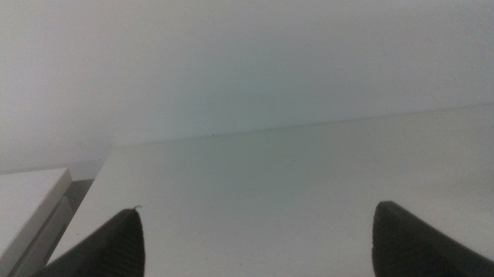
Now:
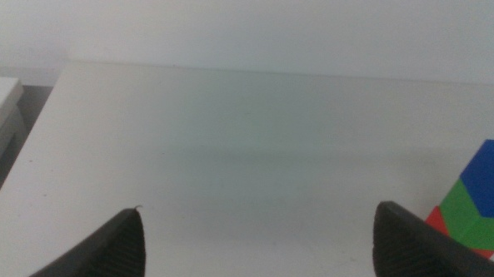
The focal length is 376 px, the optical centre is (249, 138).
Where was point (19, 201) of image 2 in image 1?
hidden
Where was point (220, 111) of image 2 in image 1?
[264, 165]
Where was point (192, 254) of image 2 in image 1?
out of view
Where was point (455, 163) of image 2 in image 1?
out of view
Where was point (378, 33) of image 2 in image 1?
[410, 66]
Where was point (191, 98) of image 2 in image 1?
[232, 158]
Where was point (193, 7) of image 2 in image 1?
[223, 74]
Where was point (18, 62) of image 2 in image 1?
[68, 158]
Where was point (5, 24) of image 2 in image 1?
[55, 122]
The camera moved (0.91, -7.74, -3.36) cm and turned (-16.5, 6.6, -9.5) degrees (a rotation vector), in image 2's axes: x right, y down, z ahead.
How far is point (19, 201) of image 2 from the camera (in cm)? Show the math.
Match in image 1: hidden, so can't triangulate
Estimated depth ≈ 40.6 cm
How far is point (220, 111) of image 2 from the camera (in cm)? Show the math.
Match in image 1: (264, 165)
Lens distortion: small
With the camera's turn undone = (264, 165) rotated by (16.5, -6.6, 9.5) degrees = (225, 54)
Shift in y = 54 - 111 = -57 px
Pixels from centre = 54 - 138 = -84 px
Depth = (focal length × move down - pixels from centre × move ahead) / shift = (376 × (-7.74) - (-84) × (-3.36)) / (-57) = (-2910.24 - 282.24) / (-57) = -3192.48 / (-57) = 56.0 cm
